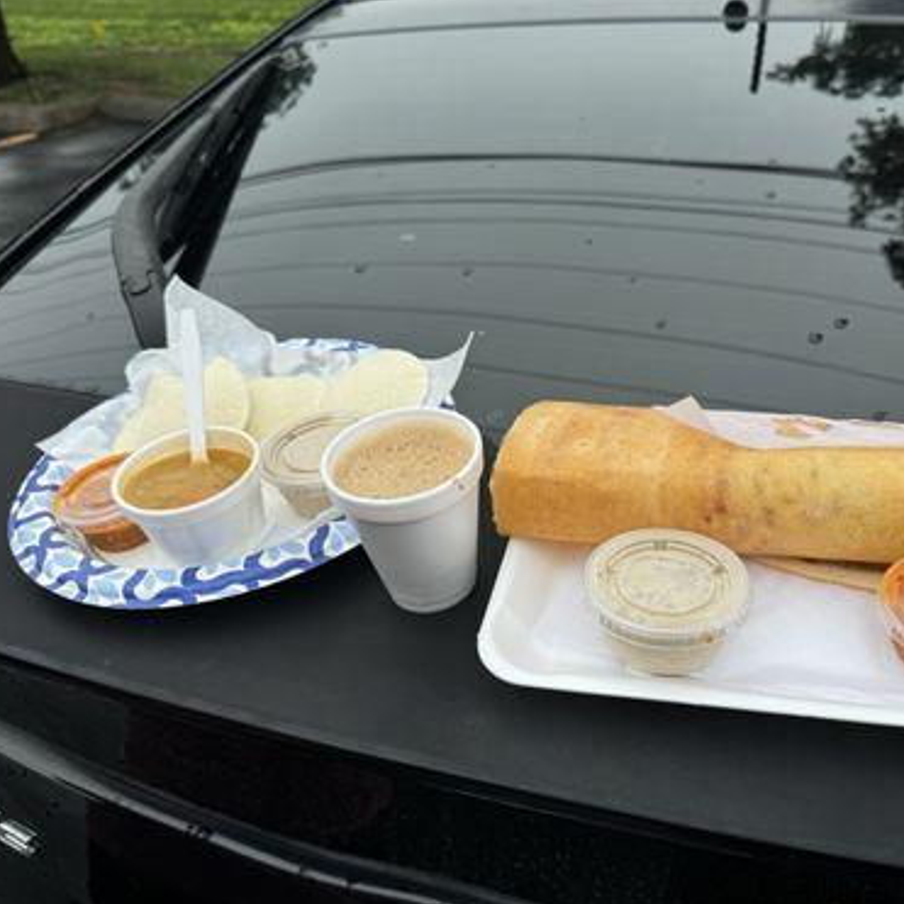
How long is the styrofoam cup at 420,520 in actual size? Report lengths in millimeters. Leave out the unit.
96

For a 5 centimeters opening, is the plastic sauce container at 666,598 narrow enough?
No

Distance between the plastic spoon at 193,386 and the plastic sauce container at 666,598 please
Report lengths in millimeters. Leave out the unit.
282

